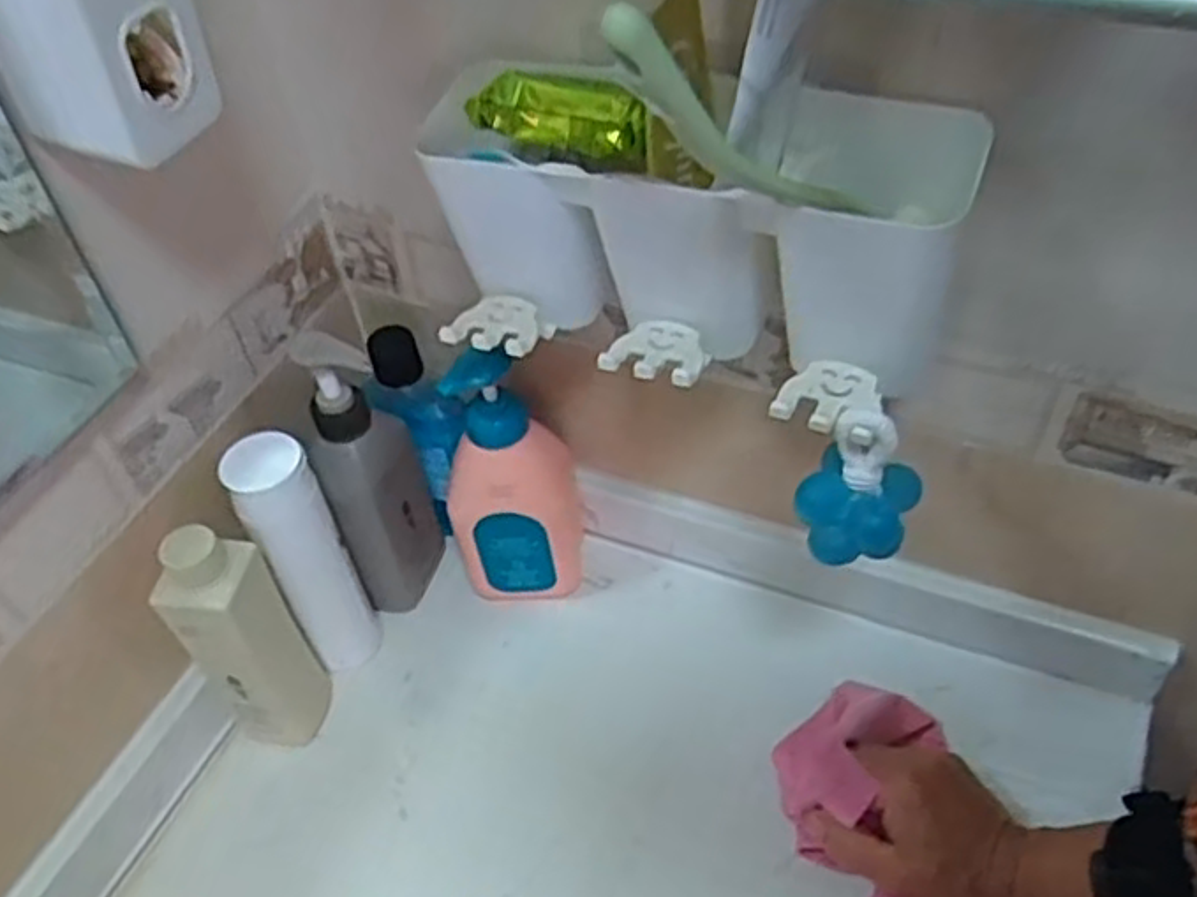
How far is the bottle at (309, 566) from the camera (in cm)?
63.3
